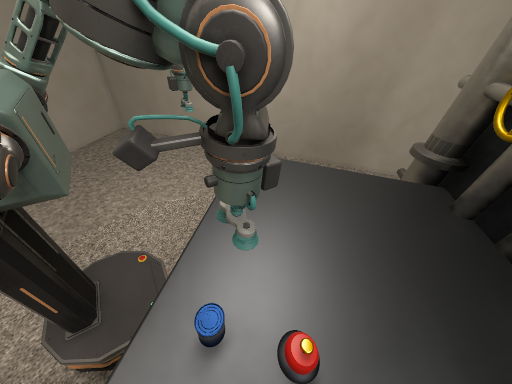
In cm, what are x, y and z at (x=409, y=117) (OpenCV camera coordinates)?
(179.4, -87.1, 227.9)

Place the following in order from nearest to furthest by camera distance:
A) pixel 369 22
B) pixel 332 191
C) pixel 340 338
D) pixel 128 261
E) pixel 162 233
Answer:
pixel 340 338 → pixel 332 191 → pixel 128 261 → pixel 162 233 → pixel 369 22

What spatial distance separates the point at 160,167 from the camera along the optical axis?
2.42 meters

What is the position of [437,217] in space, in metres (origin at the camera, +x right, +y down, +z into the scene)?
(0.770, 0.108, 0.828)

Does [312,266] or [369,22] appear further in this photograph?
[369,22]

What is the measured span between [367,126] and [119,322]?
292.2 cm

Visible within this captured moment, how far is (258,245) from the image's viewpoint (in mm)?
645

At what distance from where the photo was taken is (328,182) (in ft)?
3.15

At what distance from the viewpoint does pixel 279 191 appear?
0.88m

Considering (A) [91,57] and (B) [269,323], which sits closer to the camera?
(B) [269,323]

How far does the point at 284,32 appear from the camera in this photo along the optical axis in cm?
11.0

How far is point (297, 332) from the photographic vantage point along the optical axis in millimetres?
426

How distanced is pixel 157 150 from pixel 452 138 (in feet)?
4.23

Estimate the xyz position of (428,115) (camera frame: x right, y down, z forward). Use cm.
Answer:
(197.1, -87.4, 222.8)

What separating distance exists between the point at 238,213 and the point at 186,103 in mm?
573

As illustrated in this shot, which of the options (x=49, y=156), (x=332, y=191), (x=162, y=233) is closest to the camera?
(x=49, y=156)

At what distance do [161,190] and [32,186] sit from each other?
1.70 meters

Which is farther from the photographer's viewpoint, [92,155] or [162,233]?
[92,155]

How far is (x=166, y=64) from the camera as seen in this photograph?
13.9cm

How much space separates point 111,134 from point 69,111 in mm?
595

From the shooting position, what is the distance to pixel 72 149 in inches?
99.64

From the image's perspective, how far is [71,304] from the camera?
0.80 metres

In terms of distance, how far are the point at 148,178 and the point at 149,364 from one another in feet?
7.09
